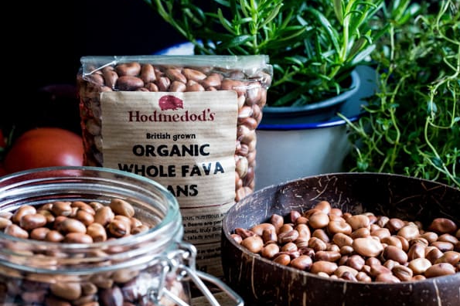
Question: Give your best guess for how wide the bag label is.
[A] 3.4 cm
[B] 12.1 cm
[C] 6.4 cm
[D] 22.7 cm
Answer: C

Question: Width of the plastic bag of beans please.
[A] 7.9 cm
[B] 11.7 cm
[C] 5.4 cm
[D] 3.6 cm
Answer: B

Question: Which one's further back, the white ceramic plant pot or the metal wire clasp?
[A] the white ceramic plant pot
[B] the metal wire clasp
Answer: A

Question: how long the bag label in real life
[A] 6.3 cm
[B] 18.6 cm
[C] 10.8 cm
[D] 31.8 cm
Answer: C

